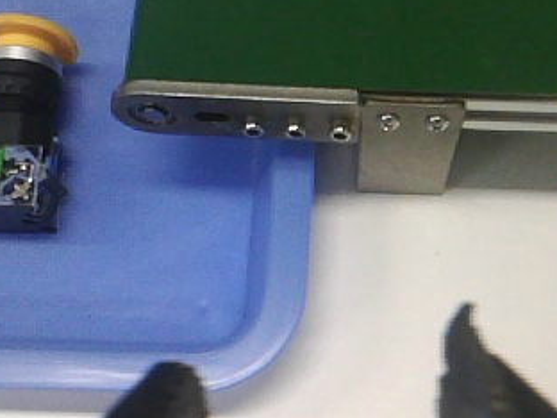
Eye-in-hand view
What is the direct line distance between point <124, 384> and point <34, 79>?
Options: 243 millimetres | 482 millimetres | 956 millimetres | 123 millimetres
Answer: 123 millimetres
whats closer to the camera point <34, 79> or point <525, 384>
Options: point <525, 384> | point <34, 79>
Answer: point <525, 384>
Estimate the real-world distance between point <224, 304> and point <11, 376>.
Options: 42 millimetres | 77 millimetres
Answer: 77 millimetres
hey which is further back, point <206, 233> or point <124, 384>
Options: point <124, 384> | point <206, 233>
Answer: point <206, 233>
